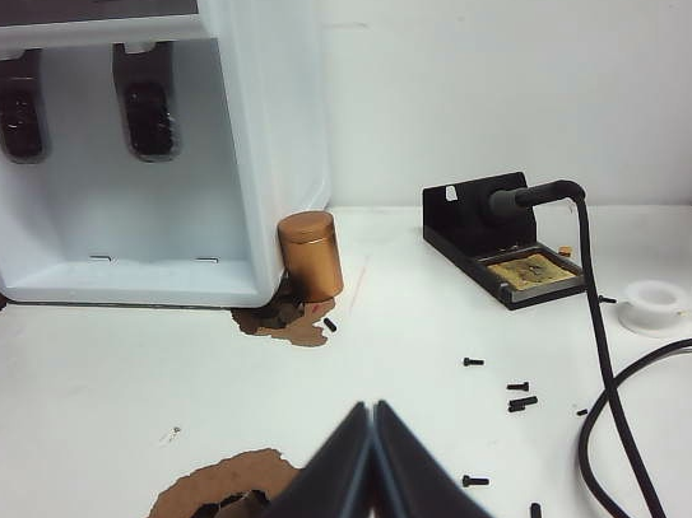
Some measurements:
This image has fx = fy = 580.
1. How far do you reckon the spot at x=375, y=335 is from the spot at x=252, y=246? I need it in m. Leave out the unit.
0.122
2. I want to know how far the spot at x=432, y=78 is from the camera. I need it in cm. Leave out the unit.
63.9
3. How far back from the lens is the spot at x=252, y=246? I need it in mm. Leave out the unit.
470
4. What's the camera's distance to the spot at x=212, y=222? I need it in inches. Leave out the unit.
20.1
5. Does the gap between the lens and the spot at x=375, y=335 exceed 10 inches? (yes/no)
yes
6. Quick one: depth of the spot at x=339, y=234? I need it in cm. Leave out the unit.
63.5
